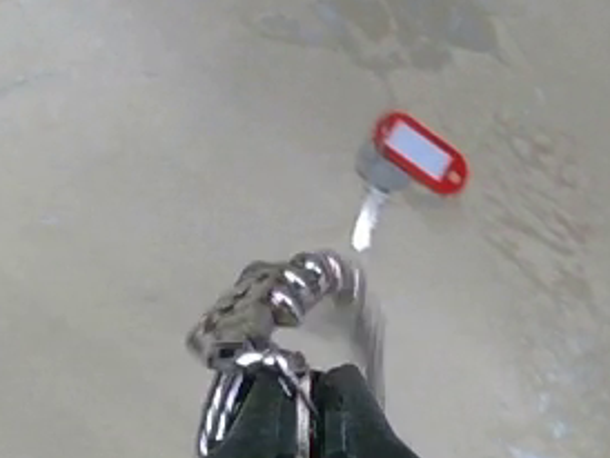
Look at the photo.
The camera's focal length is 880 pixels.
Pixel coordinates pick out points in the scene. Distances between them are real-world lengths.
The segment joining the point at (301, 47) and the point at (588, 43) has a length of 145 millimetres.
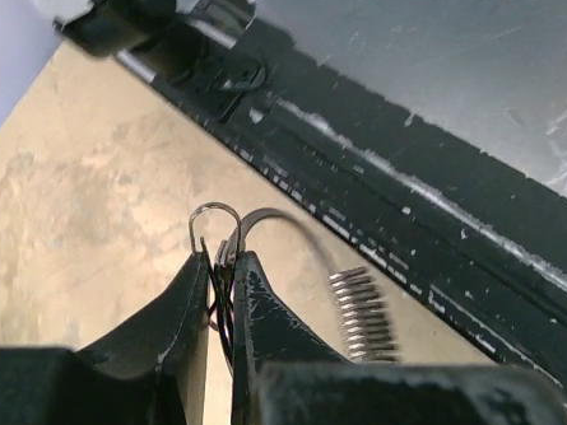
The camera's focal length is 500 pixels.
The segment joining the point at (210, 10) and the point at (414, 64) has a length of 248 millimetres.
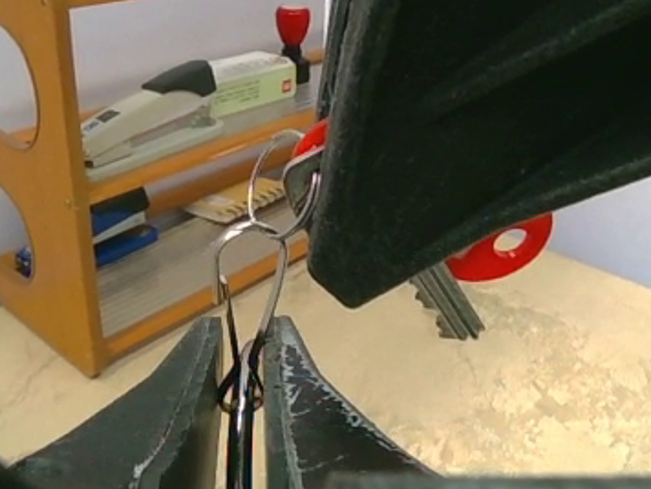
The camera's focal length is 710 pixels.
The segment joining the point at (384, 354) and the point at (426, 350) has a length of 36 millimetres.
